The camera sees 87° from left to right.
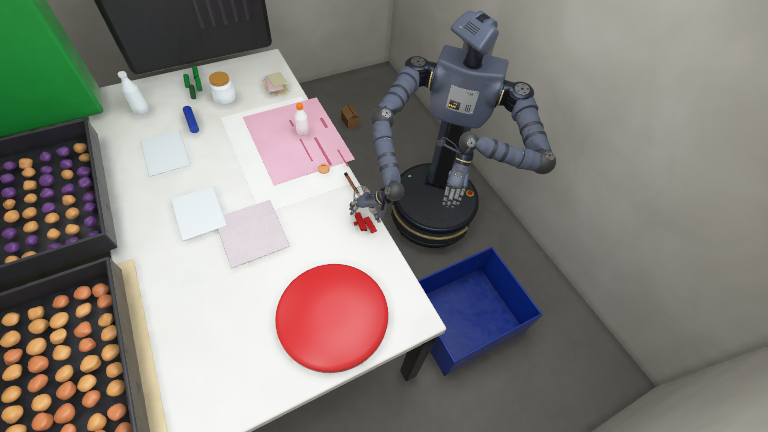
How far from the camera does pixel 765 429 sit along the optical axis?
866 millimetres

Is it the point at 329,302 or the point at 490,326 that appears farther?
the point at 490,326

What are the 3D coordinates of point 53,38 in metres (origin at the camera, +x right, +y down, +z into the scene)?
(-1.364, -0.732, 1.676)

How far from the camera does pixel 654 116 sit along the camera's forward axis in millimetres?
1678

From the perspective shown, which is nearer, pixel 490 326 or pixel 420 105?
pixel 490 326

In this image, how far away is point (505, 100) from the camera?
1728 mm

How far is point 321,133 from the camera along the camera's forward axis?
202.8 centimetres

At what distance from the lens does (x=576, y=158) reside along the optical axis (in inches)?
83.50

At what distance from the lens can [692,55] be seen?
1477 mm

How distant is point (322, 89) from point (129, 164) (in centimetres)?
186.2

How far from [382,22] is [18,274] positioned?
2.909 meters

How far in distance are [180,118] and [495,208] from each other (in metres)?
1.985

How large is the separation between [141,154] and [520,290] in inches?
78.71

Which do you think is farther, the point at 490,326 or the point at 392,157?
the point at 490,326

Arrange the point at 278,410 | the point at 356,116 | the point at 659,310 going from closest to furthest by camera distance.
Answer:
the point at 278,410, the point at 659,310, the point at 356,116

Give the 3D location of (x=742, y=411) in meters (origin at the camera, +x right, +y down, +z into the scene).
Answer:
(0.927, 0.506, 1.050)

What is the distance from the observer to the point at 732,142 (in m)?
1.458

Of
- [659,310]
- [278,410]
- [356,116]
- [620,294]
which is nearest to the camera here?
[278,410]

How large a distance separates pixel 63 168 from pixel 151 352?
95.4 centimetres

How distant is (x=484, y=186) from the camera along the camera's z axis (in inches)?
113.94

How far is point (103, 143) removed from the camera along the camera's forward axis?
74.85 inches

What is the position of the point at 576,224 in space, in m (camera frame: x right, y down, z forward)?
(1.082, 0.048, 2.283)

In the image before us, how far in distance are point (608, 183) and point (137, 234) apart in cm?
214.0
